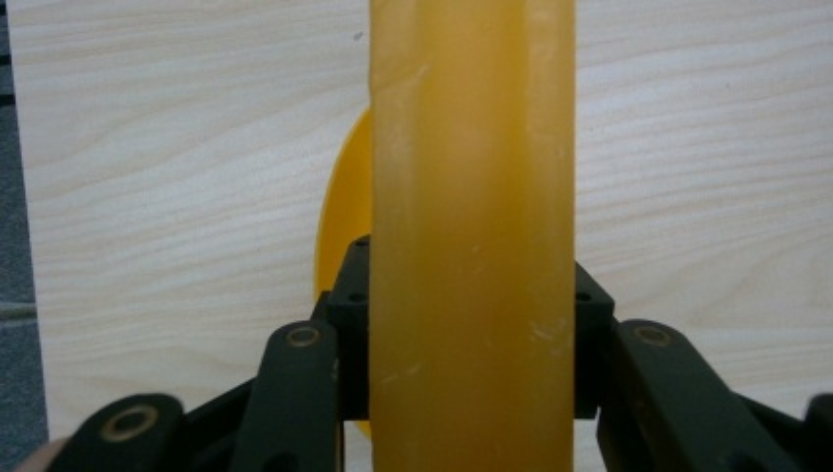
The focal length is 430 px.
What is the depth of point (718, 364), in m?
0.191
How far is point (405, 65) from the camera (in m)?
0.065
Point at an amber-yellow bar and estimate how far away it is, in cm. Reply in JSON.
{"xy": [472, 58], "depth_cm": 6.3}
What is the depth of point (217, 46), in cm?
19.7
